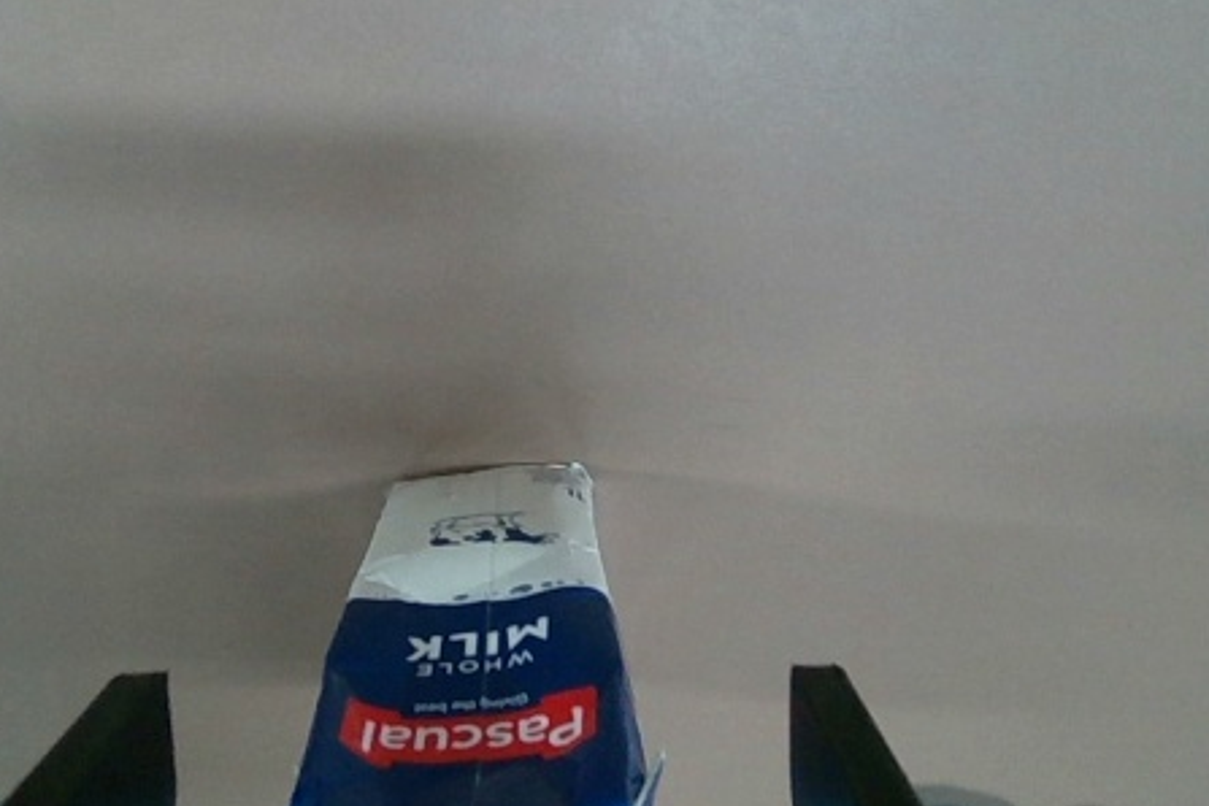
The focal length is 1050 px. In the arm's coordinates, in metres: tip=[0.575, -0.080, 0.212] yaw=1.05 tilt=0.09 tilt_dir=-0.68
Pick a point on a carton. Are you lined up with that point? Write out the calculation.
Carton: pixel (474, 785)
Where the gripper would land: (521, 347)
Offset right in the image ~ -0.004 m
Offset up in the image ~ -0.041 m
Image right, in the arm's axes = (cos(yaw), sin(yaw)) = (cos(1.05), sin(1.05)) = (0.498, 0.867)
Image up, in the arm's axes = (-sin(yaw), cos(yaw)) = (-0.867, 0.498)
Move = offset right * image right + offset up * image up = -0.004 * (0.498, 0.867) + (-0.041) * (-0.867, 0.498) = (0.034, -0.024) m
Goal = tip + move = (0.575, -0.080) + (0.034, -0.024) = (0.609, -0.104) m
Distance to move = sqrt(0.034**2 + (-0.024)**2) = 0.042 m
Lined up (within 0.02 m)? 0.042 >= 0.02, so no
